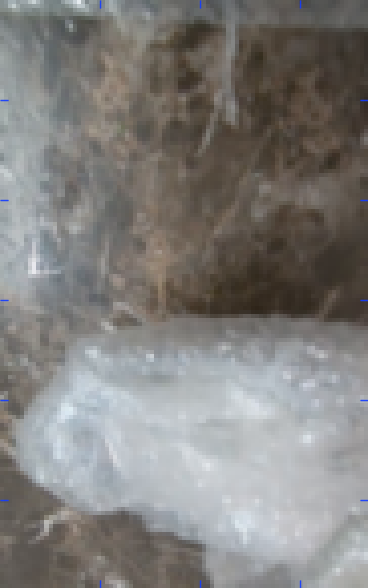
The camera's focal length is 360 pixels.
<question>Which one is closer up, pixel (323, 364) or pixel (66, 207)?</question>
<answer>pixel (323, 364)</answer>
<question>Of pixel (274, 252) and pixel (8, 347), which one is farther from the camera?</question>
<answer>pixel (8, 347)</answer>
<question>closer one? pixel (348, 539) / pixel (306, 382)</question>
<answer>pixel (306, 382)</answer>
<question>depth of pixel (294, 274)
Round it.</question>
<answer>approx. 18 centimeters</answer>
